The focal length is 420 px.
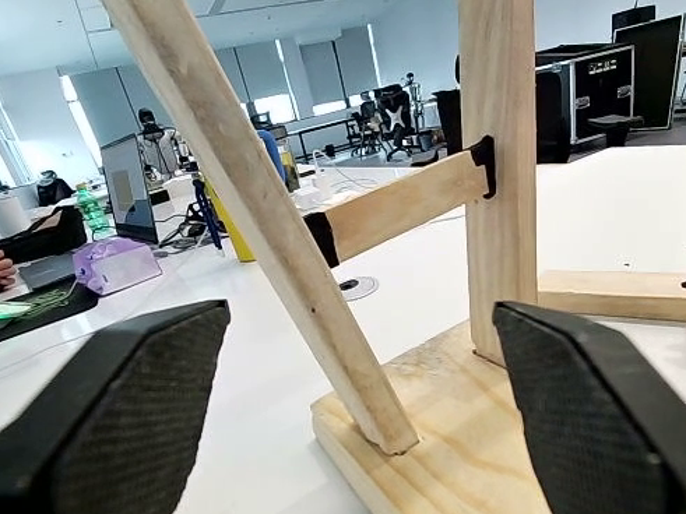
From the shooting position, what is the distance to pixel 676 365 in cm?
23.7

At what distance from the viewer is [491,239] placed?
23.0 centimetres

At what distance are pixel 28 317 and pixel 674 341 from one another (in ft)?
2.656

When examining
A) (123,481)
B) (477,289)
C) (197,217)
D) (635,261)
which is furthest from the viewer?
(197,217)

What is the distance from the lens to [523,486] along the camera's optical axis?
0.531ft

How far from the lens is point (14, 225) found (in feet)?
4.314

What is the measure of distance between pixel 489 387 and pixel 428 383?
34 mm

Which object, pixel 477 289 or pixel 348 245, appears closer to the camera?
pixel 348 245

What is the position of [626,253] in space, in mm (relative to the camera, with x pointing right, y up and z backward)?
(260, 3, -382)

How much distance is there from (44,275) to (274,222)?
0.990 metres

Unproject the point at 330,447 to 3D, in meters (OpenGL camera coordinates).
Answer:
(-0.007, -0.105, -0.225)

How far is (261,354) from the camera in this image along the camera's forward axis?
1.207 feet

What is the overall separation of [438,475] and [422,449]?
0.055 feet

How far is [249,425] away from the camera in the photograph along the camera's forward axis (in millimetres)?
278

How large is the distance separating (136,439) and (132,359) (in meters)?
0.012

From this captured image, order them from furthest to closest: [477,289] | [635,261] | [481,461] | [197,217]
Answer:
[197,217], [635,261], [477,289], [481,461]

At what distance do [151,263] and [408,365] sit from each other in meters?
0.599

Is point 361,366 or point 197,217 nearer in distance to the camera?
point 361,366

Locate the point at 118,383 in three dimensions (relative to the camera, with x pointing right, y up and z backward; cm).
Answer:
(-3.1, -1.8, -5.9)

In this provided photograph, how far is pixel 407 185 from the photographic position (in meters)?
0.200

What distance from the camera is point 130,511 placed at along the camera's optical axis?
61 mm

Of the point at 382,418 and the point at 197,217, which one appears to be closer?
the point at 382,418

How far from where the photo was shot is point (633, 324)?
0.926ft
